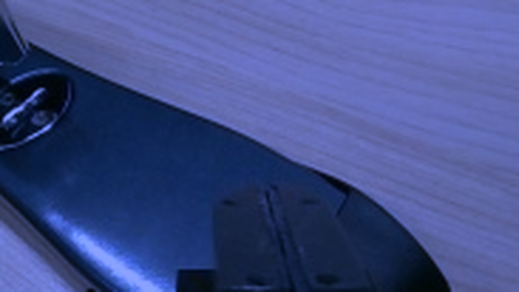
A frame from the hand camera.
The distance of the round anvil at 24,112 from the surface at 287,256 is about 10 centimeters.
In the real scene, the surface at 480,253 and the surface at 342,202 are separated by 3 centimeters, point to point.
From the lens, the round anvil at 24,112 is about 15 centimeters away.
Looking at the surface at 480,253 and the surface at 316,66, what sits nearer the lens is the surface at 480,253.
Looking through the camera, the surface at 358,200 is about 12 centimeters away.
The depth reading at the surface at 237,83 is 17 centimeters.
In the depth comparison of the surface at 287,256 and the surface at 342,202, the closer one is the surface at 287,256.
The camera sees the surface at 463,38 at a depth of 17 centimeters.
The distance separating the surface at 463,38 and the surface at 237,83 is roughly 6 centimeters.
